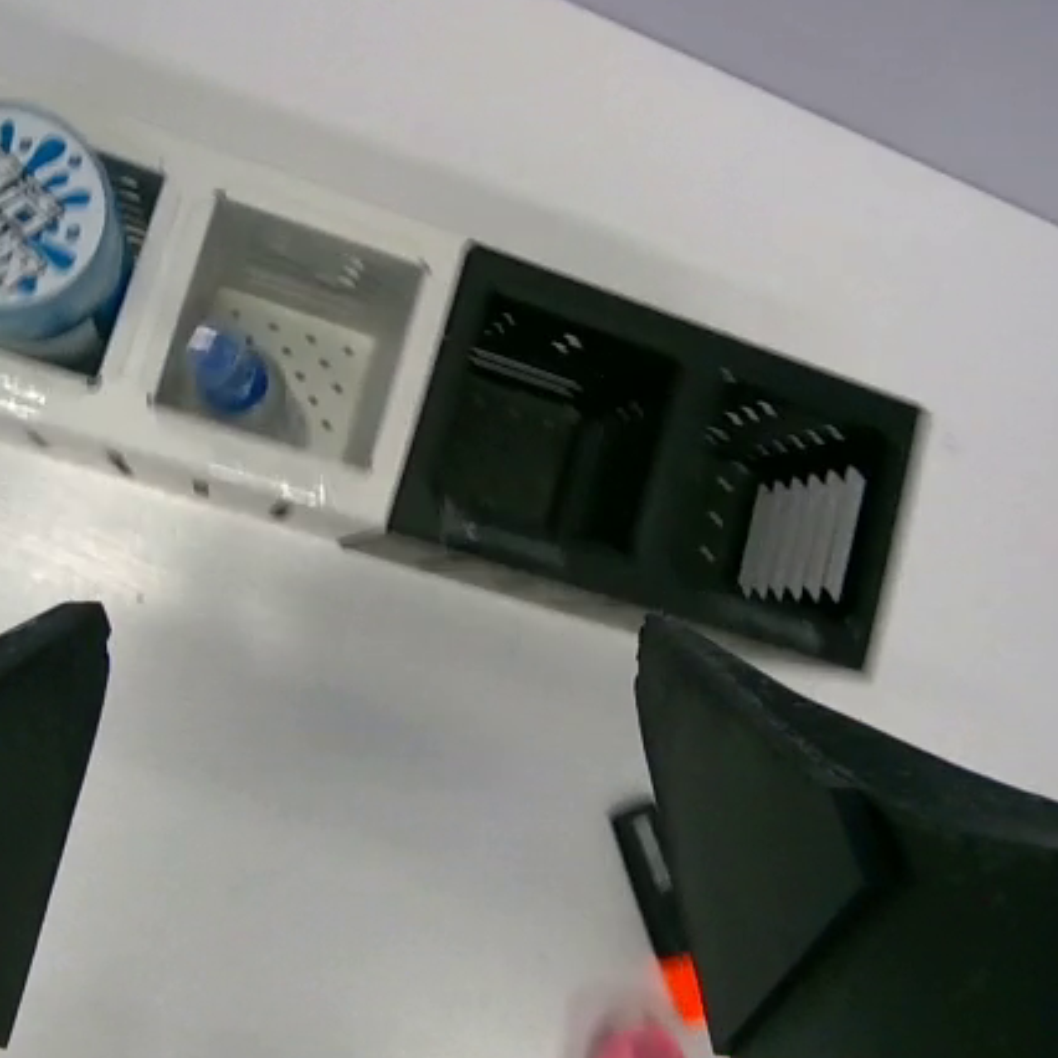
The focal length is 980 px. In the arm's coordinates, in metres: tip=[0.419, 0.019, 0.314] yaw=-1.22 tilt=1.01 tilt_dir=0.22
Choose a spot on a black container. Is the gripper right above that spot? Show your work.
Black container: pixel (612, 450)
Spot straight below the gripper: (251, 633)
Gap right in the picture ≈ 0.139 m
Gap up in the picture ≈ 0.076 m
Picture right, in the arm's axes = (cos(yaw), sin(yaw)) = (cos(-1.22), sin(-1.22)) = (0.344, -0.939)
Picture up, in the arm's axes = (-sin(yaw), cos(yaw)) = (0.939, 0.344)
Move = gap right * picture right + gap up * picture up = 0.139 * (0.344, -0.939) + 0.076 * (0.939, 0.344) = (0.119, -0.104) m
Goal = tip + move = (0.419, 0.019) + (0.119, -0.104) = (0.538, -0.085) m
Length of the move = sqrt(0.119^2 + (-0.104)^2) = 0.158 m
Lined up (within 0.02 m)? 0.158 >= 0.02, so no
